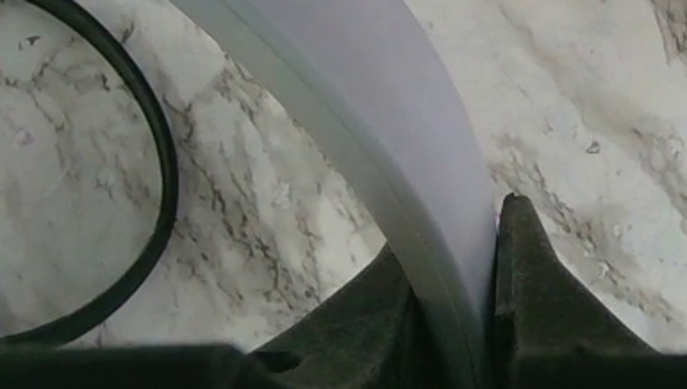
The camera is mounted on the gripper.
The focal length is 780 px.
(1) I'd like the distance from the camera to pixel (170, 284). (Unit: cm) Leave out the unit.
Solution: 33.7
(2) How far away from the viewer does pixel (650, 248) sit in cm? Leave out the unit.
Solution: 36.0
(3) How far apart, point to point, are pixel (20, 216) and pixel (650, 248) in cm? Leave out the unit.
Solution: 27.2
